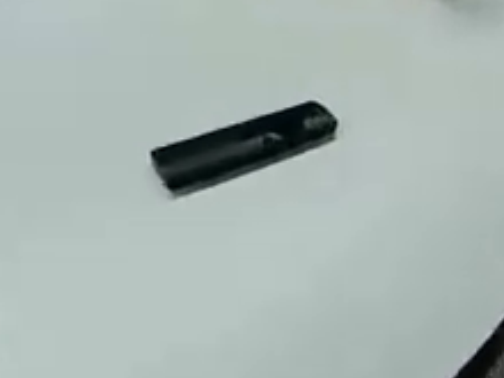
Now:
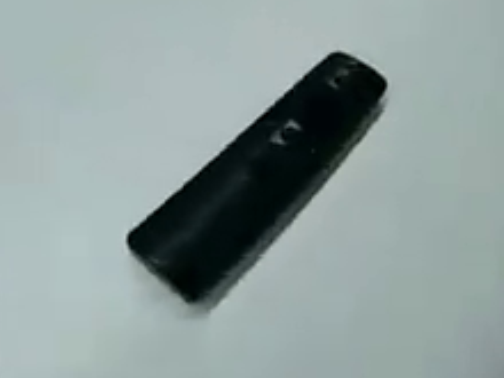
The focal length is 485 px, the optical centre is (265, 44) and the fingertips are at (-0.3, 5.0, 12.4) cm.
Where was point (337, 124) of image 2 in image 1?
[295, 137]
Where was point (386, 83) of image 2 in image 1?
[337, 126]
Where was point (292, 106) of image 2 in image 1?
[272, 121]
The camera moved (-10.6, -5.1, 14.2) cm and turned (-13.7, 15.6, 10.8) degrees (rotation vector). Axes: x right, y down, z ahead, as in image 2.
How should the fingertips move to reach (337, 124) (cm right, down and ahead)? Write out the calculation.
Same point in image 1: (295, 137)
Lens distortion: small
Corrected for the turn = (295, 137) rotated by (13.7, -15.6, -10.8) degrees = (168, 26)
Parallax in x = 168 - 337 = -169 px
Pixels from centre = 168 - 265 = -97 px
Depth = (focal length × move right - pixels from centre × move ahead) / parallax = (485 × (-10.6) - (-97) × 14.2) / (-169) = (-5141 - (-1377.4)) / (-169) = -3763.6 / (-169) = 22.3 cm
Right of the camera ≈ 3.4 cm
Down from the camera ≈ 3.8 cm
From the fingertips = (right, down, depth) - fingertips = (3.4, 3.8, 22.3) - (-0.3, 5.0, 12.4) = (3.7, -1.2, 9.9) cm
Would the fingertips close on that exact spot? no
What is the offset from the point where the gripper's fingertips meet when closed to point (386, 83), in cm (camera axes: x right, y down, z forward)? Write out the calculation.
Same point in image 1: (337, 126)
Lens distortion: small
Corrected for the turn = (337, 126) rotated by (13.7, -15.6, -10.8) degrees = (207, 7)
Parallax in x = 207 - 386 = -179 px
Pixels from centre = 207 - 265 = -58 px
Depth = (focal length × move right - pixels from centre × move ahead) / parallax = (485 × (-10.6) - (-58) × 14.2) / (-179) = (-5141 - (-823.6)) / (-179) = -4317.4 / (-179) = 24.1 cm
Right of the camera ≈ 6.2 cm
Down from the camera ≈ 2.0 cm
From the fingertips = (right, down, depth) - fingertips = (6.2, 2.0, 24.1) - (-0.3, 5.0, 12.4) = (6.5, -3.0, 11.7) cm
Would the fingertips close on that exact spot? no
